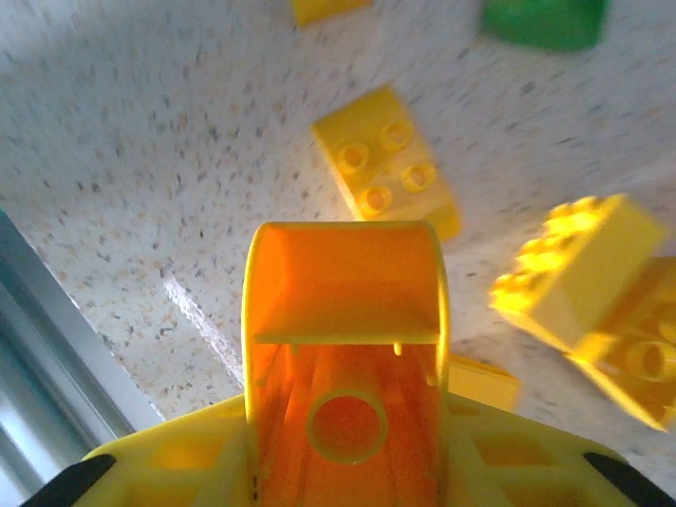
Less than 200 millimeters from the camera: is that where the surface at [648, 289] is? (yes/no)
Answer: yes
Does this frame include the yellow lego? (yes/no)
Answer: yes
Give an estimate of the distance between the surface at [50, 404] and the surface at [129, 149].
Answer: around 113 millimeters
